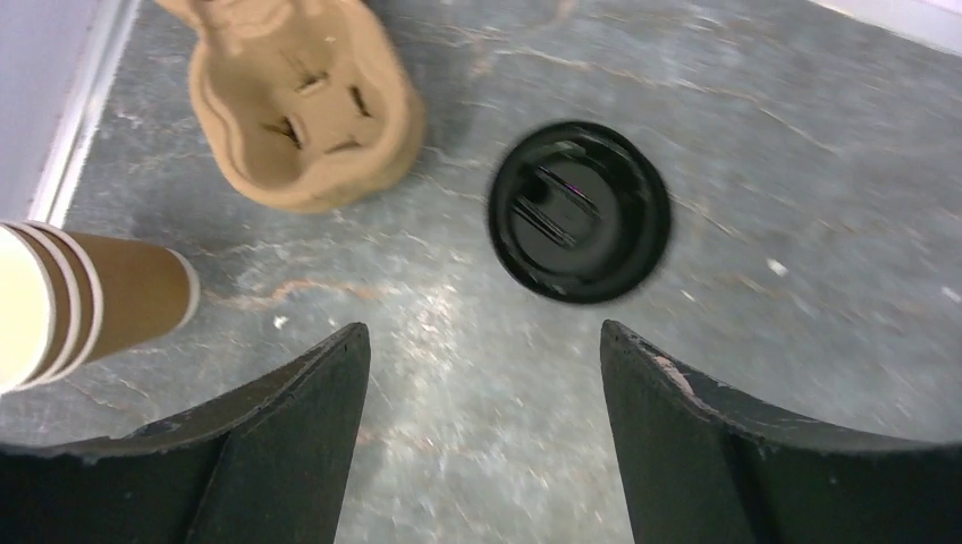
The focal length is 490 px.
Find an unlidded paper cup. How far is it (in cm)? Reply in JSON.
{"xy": [145, 274], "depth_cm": 29.6}
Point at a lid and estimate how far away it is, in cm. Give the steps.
Position in the image: (579, 209)
Edge pixels: (513, 150), (642, 279)
Size in the image = √((642 − 513)² + (279 − 150)²) = 182 px
True size ≈ 9.5 cm
Distance from the camera = focal length × true size / size in the image = 490 × 9.5 / 182 = 25.6 cm
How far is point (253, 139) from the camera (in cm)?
26.1
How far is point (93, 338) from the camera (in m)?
0.255
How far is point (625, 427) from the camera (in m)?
0.121
